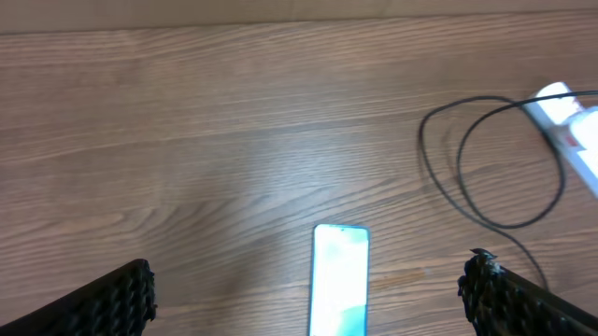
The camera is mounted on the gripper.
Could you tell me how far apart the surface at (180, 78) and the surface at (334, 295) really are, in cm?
36.2 cm
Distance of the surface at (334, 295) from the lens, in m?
0.397 m
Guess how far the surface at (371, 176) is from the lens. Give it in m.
0.438 m
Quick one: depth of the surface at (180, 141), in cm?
40.9 cm
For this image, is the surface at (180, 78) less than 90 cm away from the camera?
yes
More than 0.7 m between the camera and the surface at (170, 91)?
no
